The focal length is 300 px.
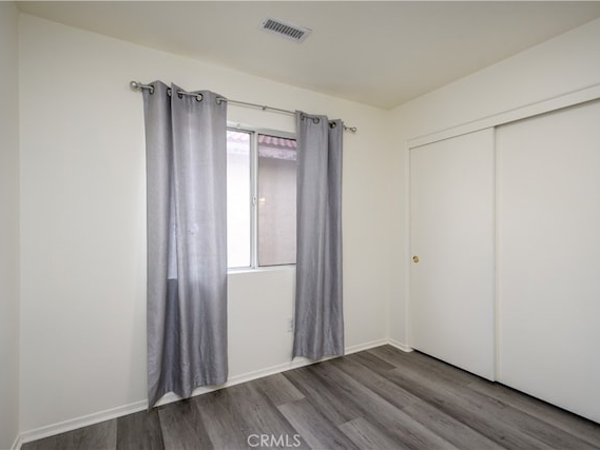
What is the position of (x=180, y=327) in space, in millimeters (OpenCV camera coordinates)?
(-844, 727, 2176)

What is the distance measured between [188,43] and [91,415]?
2571 mm

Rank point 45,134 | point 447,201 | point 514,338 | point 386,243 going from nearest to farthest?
point 45,134 → point 514,338 → point 447,201 → point 386,243

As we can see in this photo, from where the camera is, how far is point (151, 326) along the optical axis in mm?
2095

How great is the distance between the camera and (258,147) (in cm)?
269

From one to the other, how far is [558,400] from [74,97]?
382 cm

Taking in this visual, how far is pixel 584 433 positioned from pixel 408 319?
4.88 feet

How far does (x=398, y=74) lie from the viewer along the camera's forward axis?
2524mm

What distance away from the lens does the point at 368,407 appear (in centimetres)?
214

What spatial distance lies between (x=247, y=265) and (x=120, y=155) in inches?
49.8

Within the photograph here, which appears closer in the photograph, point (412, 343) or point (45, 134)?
point (45, 134)

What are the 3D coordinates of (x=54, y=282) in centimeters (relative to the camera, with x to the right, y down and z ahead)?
(-152, 36, 192)

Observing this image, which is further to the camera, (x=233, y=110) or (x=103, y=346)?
(x=233, y=110)

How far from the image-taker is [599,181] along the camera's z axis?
185 centimetres

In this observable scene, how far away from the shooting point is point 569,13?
1.75m

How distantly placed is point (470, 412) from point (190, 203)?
246 centimetres

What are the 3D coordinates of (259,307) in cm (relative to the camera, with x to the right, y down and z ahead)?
(-34, 71, 261)

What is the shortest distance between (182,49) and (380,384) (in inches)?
118

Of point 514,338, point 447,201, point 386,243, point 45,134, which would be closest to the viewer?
point 45,134

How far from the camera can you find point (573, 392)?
1970 mm

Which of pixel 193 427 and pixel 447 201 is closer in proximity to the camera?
pixel 193 427

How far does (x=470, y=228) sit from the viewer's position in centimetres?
257

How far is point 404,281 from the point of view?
3159mm
